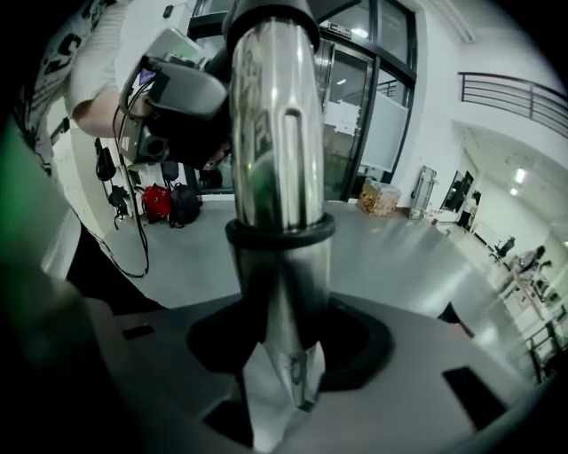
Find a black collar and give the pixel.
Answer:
(265, 14)

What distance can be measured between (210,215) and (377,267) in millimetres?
1975

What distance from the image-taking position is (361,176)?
87.87 inches

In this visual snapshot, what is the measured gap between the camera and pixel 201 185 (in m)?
1.872

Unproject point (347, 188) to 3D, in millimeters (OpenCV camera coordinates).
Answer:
(1037, -621, 2208)

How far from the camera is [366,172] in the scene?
2.203 m

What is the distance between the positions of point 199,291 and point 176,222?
102.4cm

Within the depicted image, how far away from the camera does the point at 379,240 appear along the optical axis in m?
1.529

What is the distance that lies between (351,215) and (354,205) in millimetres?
457

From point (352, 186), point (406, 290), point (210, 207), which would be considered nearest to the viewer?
point (406, 290)

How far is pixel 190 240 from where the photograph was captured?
116.6cm

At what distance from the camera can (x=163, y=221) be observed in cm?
135.3

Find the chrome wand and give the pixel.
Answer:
[275,150]

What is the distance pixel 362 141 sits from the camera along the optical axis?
68.38 inches

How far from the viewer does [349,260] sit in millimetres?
1216

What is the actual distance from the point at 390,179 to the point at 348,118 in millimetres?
1508

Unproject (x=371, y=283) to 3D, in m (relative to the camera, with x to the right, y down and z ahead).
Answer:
(0.724, 0.522, 1.007)

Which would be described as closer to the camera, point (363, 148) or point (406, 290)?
point (406, 290)

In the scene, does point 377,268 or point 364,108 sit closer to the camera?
point 377,268
